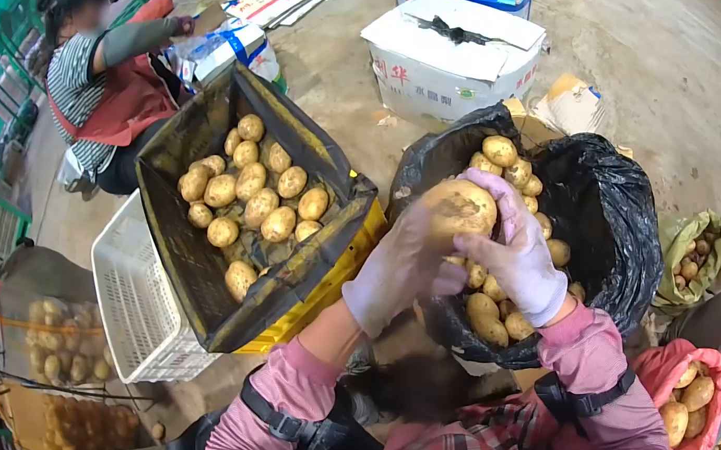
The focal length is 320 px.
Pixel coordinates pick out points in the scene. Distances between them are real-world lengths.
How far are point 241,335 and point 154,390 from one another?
89.2cm

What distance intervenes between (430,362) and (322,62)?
4.102ft

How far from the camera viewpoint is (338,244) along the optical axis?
1.619ft

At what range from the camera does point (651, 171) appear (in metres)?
0.788

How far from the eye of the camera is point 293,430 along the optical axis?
11.35 inches

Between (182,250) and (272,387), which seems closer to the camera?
(272,387)

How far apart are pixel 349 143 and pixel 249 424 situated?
0.963m

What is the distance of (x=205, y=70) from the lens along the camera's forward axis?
0.896 meters

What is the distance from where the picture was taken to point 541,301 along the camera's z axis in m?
0.261

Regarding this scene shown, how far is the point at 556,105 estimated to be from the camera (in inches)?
21.54

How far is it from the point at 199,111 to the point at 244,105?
13.7cm

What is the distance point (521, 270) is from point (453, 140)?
0.431 meters

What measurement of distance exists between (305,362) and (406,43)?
2.622 ft

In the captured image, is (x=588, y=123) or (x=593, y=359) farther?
(x=588, y=123)

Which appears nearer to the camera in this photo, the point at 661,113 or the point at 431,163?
the point at 431,163

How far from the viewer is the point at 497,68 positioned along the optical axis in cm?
64.5

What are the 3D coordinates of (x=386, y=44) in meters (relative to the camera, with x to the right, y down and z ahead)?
(0.052, -0.495, 0.778)

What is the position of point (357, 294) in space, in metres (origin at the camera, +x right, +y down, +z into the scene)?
(-0.004, 0.067, 0.303)

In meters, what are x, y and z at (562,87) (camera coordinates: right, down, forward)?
(0.421, -0.303, 0.544)

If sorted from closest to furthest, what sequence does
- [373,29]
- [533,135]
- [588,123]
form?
[588,123] < [533,135] < [373,29]

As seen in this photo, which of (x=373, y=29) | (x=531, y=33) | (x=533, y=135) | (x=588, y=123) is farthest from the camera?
(x=373, y=29)

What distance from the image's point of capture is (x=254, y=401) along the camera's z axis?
29.4 cm

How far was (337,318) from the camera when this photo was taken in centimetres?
30.6
